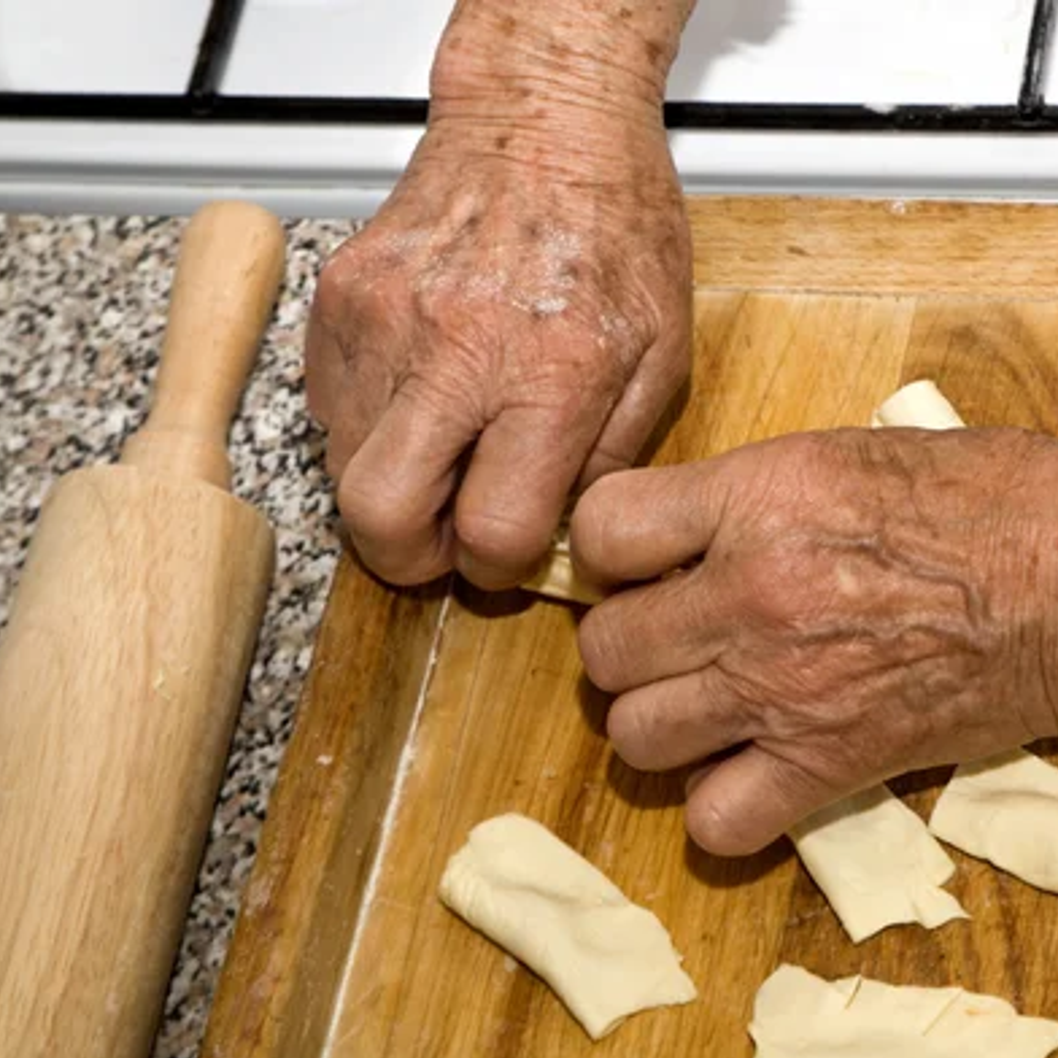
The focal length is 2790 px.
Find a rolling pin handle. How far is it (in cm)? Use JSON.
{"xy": [211, 338], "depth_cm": 70.9}
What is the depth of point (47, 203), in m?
0.790
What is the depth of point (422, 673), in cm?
68.8
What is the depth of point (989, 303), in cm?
69.7
